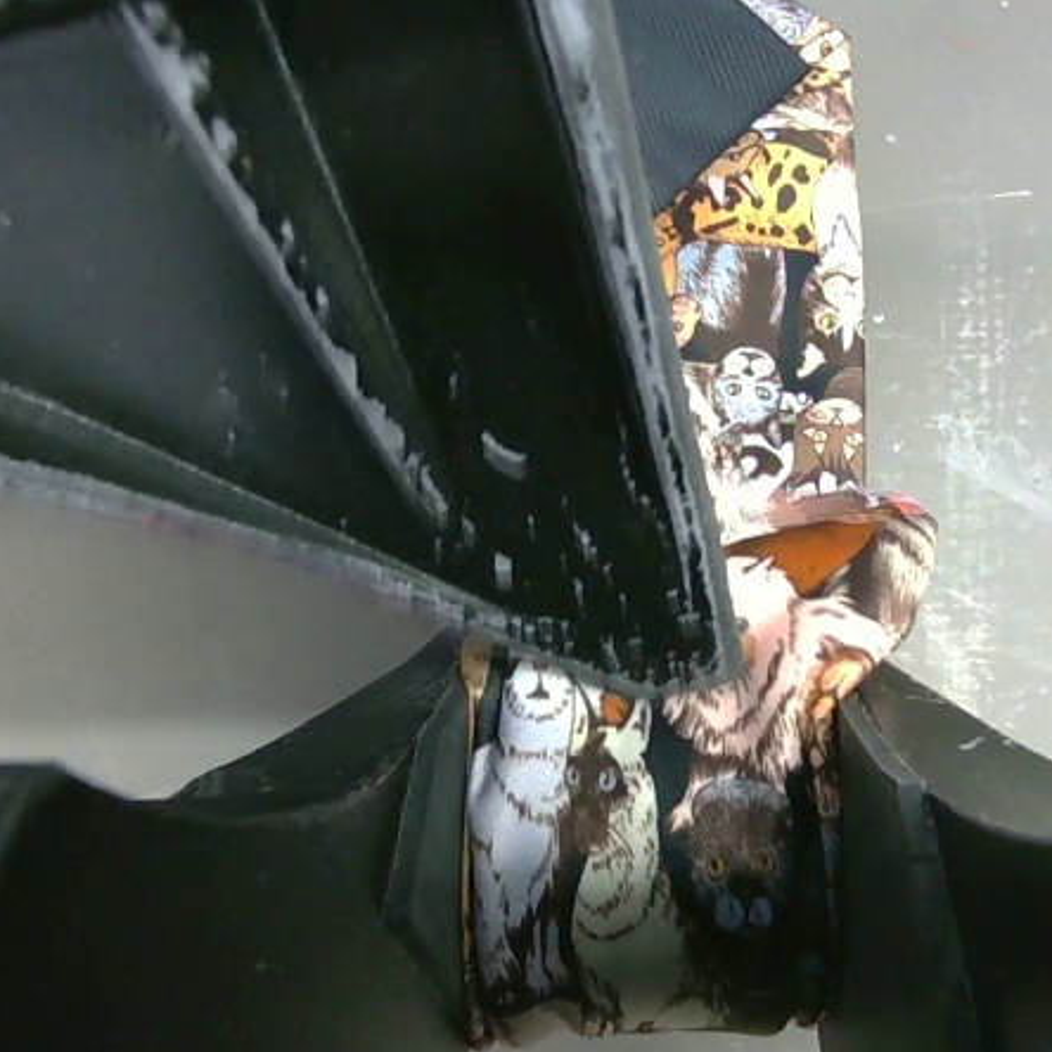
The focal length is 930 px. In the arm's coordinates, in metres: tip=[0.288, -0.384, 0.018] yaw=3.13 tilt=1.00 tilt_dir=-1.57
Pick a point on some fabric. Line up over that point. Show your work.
Fabric: at (652, 844)
Going straight down, the gripper lands at: (653, 611)
Gap right in the picture ≈ 0.001 m
Gap up in the picture ≈ -0.025 m
Picture right, in the arm's axes = (cos(yaw), sin(yaw)) = (cos(3.13), sin(3.13)) = (-1.000, 0.012)
Picture up, in the arm's axes = (-sin(yaw), cos(yaw)) = (-0.012, -1.000)
Move = gap right * picture right + gap up * picture up = 0.001 * (-1.000, 0.012) + (-0.025) * (-0.012, -1.000) = (-0.001, 0.025) m
New position = tip + move = (0.288, -0.384) + (-0.001, 0.025) = (0.287, -0.359) m
Distance to move = sqrt((-0.001)^2 + 0.025^2) = 0.025 m
Lined up before the move (within 0.02 m)? 0.025 >= 0.02, so no
